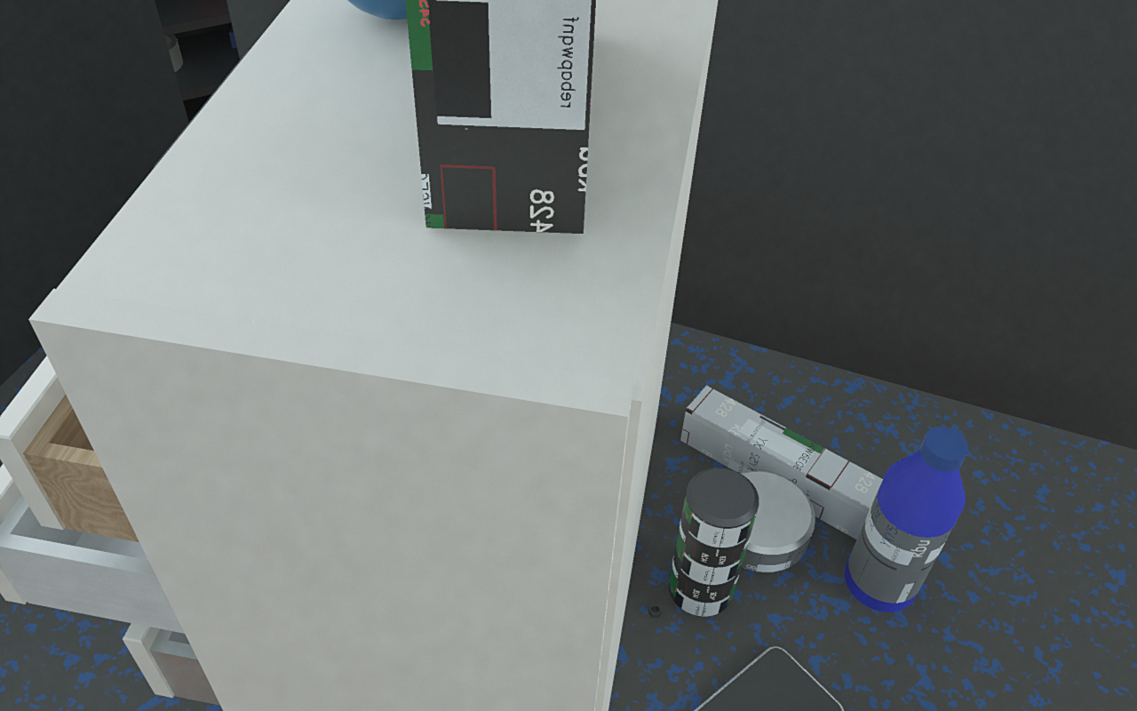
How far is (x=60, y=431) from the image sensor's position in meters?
0.47

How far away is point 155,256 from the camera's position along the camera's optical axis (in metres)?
0.37

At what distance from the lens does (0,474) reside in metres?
0.55

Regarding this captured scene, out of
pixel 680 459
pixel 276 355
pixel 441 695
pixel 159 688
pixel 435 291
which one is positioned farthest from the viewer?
pixel 680 459

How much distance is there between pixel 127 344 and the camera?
34.4 cm

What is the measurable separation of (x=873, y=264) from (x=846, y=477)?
320 millimetres

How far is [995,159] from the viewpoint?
3.112 feet

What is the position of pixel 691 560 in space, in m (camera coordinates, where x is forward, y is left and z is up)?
(0.753, -0.093, -0.154)

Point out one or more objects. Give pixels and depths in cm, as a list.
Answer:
- bottle [909, 523]: 72.9 cm
- can [711, 540]: 72.4 cm

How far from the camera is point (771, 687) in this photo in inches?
29.77

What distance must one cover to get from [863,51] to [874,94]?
4.5 cm

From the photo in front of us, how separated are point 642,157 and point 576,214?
0.06 metres

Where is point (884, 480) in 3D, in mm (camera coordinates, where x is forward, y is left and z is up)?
(747, -236, -93)

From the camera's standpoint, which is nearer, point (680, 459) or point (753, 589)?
point (753, 589)

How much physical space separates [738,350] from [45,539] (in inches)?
25.85

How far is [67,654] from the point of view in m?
0.77

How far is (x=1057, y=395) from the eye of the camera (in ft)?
3.64

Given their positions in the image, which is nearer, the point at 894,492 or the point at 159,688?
the point at 159,688
